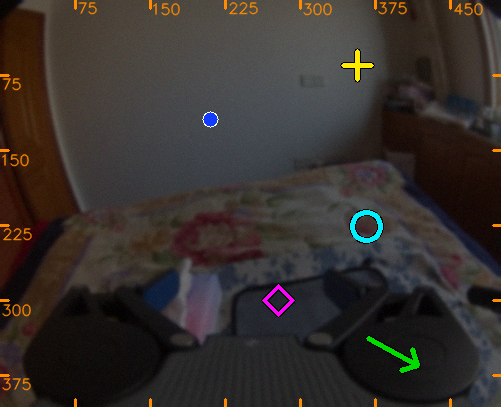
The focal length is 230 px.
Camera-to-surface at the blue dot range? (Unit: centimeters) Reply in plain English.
Roughly 141.5 cm from the viewpoint.
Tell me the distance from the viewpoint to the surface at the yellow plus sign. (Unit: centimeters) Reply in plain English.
It's 129.4 cm away.
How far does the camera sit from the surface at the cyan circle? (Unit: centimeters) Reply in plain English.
It's about 59.9 cm away.
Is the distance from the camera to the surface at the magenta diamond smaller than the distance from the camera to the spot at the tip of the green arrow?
no
